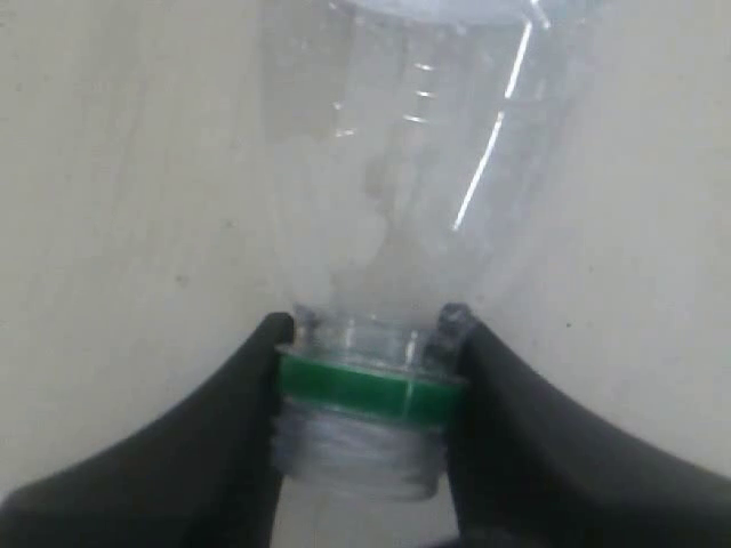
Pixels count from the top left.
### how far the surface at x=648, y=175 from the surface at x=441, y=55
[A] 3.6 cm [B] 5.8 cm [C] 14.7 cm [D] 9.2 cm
[B] 5.8 cm

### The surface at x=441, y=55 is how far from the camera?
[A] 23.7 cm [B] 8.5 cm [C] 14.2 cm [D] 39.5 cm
[C] 14.2 cm

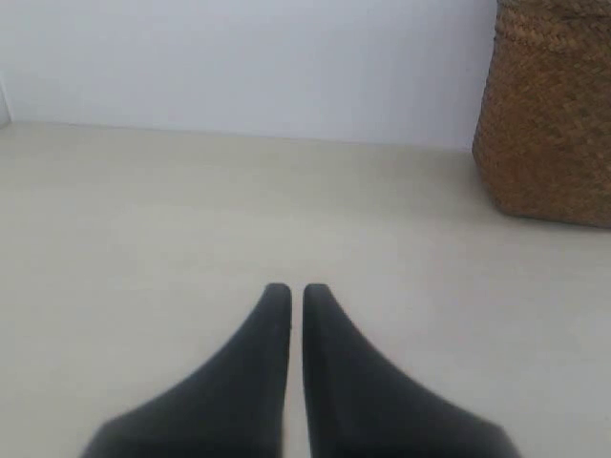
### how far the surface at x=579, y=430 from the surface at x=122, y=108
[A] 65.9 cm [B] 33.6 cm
[A] 65.9 cm

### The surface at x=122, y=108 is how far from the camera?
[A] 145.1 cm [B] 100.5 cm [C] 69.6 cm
[C] 69.6 cm

